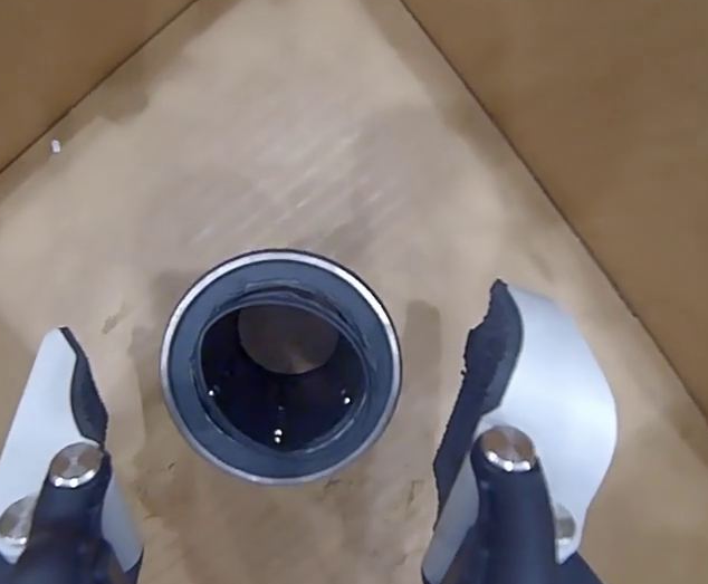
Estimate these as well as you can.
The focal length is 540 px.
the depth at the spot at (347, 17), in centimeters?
Somewhere near 17.2 centimeters.

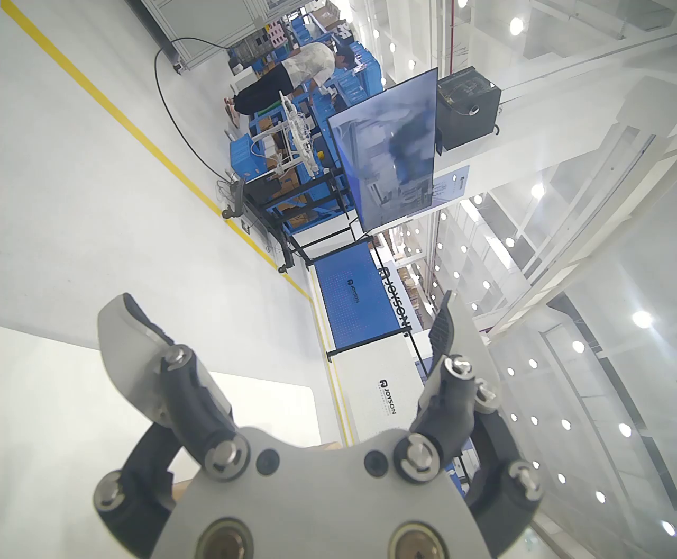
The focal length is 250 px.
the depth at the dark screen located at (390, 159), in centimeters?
Somewhere near 214.5 centimeters.

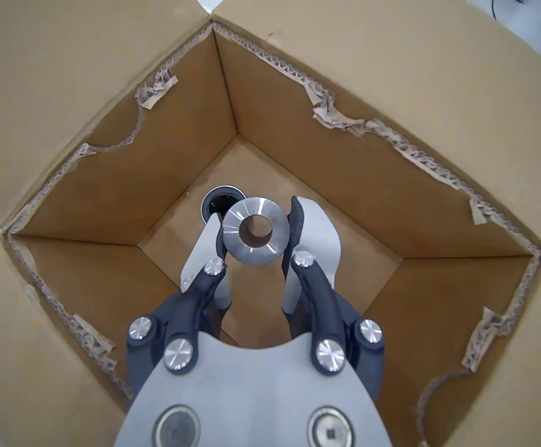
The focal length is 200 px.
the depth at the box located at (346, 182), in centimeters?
Somewhere near 20.6 centimeters.

